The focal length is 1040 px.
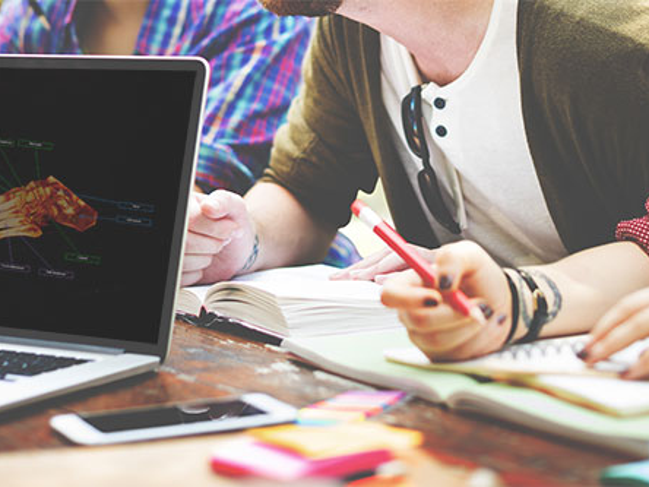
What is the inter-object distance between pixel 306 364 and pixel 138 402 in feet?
0.53

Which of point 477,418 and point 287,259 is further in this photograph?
point 287,259

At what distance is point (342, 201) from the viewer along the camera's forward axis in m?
1.49

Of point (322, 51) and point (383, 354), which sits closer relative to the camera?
point (383, 354)

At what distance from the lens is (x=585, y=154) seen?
1.20 metres

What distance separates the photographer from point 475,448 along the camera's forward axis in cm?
61

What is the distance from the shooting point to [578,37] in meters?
1.16

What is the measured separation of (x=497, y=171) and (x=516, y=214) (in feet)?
0.22

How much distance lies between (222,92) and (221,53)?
0.30 feet

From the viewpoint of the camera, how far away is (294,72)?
1.76 meters

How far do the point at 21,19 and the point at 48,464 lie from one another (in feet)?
4.67

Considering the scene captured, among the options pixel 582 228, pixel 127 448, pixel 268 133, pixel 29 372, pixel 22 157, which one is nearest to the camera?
pixel 127 448

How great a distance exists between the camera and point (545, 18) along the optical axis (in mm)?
1194

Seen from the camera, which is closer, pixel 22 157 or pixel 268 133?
pixel 22 157

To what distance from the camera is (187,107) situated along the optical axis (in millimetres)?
844

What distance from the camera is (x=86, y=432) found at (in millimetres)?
621

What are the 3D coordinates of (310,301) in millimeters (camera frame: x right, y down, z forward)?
(-12, 52, 920)

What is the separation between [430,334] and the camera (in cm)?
75

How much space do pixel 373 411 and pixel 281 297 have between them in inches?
10.0

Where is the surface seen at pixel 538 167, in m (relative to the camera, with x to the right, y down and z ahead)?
(0.26, -0.09, 1.25)

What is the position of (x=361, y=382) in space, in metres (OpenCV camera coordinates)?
(0.03, 0.10, 0.77)

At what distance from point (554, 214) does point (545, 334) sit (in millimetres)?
442

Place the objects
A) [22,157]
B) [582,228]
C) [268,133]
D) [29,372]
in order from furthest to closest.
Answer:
1. [268,133]
2. [582,228]
3. [22,157]
4. [29,372]
